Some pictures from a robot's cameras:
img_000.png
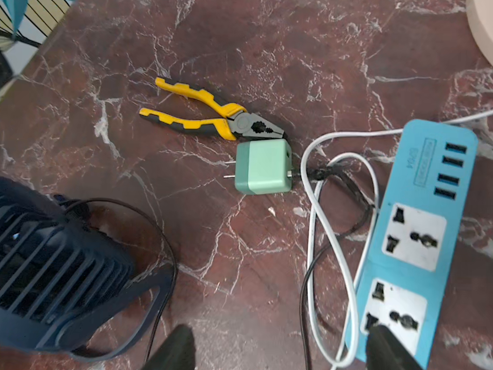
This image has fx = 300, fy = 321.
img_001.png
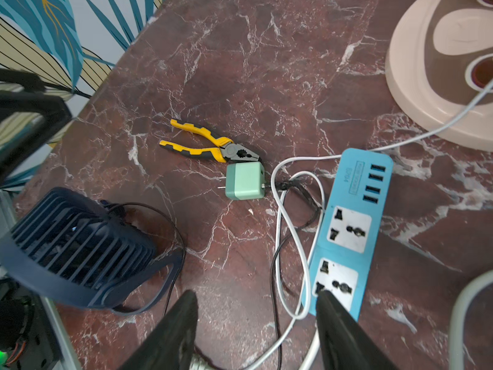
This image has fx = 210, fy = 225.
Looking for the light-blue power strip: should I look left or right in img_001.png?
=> Right.
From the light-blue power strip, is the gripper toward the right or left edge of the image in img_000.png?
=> Left.
